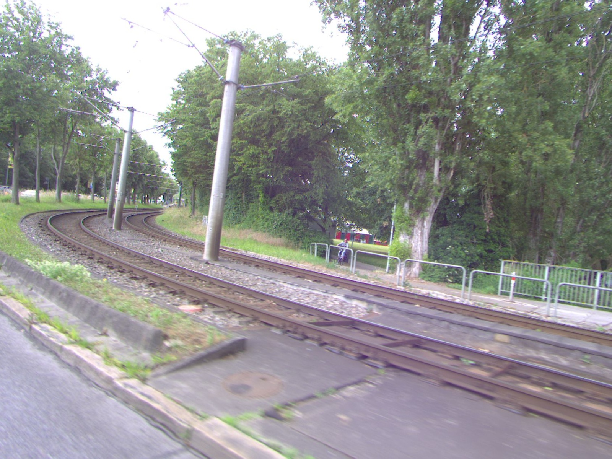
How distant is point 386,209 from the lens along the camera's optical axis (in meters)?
23.5

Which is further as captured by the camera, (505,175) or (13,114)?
(13,114)

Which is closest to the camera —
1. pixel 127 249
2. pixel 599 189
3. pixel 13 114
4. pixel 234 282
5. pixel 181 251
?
pixel 234 282

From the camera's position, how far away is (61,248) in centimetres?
1076

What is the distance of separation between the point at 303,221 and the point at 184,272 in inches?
713

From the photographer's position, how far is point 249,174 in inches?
1010

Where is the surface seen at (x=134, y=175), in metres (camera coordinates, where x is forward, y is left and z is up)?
(82.52, 35.89, 10.84)

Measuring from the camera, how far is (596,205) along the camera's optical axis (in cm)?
1497

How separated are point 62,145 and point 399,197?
128ft

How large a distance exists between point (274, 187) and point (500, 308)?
79.4 ft

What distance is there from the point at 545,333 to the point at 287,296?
4.95 metres

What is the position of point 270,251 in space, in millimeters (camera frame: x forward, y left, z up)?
(18074, 1679, -1010)

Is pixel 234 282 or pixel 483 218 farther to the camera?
pixel 483 218

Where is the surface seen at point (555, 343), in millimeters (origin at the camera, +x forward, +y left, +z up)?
(5446, -3794, -1663)

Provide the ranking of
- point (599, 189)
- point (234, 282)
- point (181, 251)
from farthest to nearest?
point (599, 189) > point (181, 251) > point (234, 282)

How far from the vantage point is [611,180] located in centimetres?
1545

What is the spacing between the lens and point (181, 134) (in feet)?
103

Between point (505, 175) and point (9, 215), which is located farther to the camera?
point (9, 215)

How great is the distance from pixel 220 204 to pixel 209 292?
448 centimetres

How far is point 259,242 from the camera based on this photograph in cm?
2283

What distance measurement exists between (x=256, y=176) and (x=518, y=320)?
20051 mm

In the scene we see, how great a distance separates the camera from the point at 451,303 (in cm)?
950

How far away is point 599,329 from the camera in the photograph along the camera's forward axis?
8.40m
